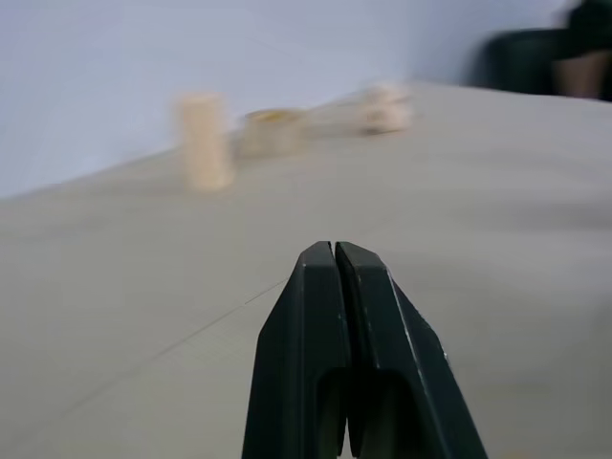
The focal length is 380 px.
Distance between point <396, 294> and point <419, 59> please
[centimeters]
89.4 centimeters.

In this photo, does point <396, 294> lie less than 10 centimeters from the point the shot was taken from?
Yes.

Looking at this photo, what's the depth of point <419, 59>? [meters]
0.837 meters.

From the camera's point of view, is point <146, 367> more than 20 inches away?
No.

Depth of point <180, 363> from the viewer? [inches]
9.1 inches.

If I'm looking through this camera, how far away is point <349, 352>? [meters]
0.059 meters.

